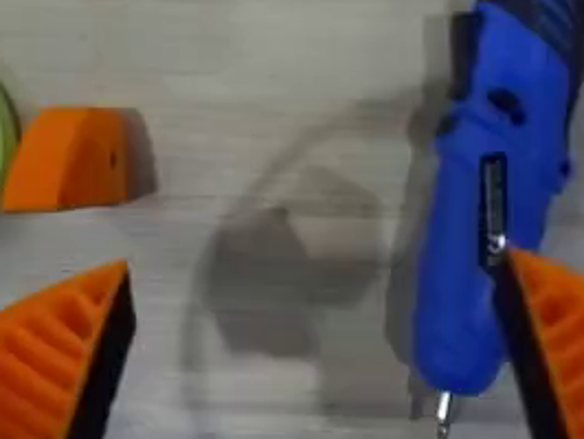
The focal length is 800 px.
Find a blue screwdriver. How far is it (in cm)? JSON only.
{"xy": [521, 38], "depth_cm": 30.4}
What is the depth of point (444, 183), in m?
0.315
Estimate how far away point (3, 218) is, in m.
0.362
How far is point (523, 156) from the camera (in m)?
0.304
